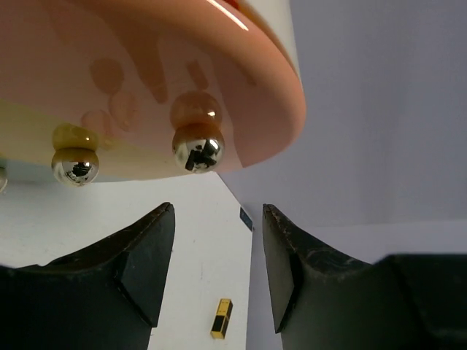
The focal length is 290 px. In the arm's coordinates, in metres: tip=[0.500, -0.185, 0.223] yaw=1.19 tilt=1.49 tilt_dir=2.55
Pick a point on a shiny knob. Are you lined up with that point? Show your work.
Shiny knob: at (198, 149)
Spot straight below the gripper: left of the picture
Error right in the picture ≈ -0.043 m, ignoring height (the point only appears right of the landing spot because of the viewpoint)
Error up in the picture ≈ 0.009 m
Picture right, in the arm's axes = (cos(yaw), sin(yaw)) = (cos(1.19), sin(1.19)) = (0.372, 0.928)
Picture up, in the arm's axes = (-sin(yaw), cos(yaw)) = (-0.928, 0.372)
Move = error right * picture right + error up * picture up = -0.043 * (0.372, 0.928) + 0.009 * (-0.928, 0.372) = (-0.024, -0.037) m
Goal = tip + move = (0.500, -0.185) + (-0.024, -0.037) = (0.476, -0.222) m
Distance to move = sqrt((-0.024)^2 + (-0.037)^2) = 0.044 m
Lined up (within 0.02 m)? 0.044 >= 0.02, so no
